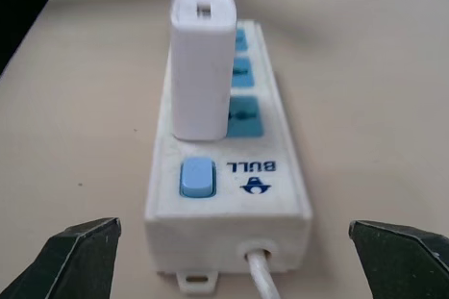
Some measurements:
Suppose you set the blue switch and the white charger one over the other. Which one could fully conceal the other beneath it, the white charger or the blue switch?
the white charger

In a smallest-to-largest lineup, would putting the blue switch before the white charger be a mistake?
no

If the picture were mirrored top-to-bottom, would the white charger then sit nearer the bottom edge than the blue switch?
yes

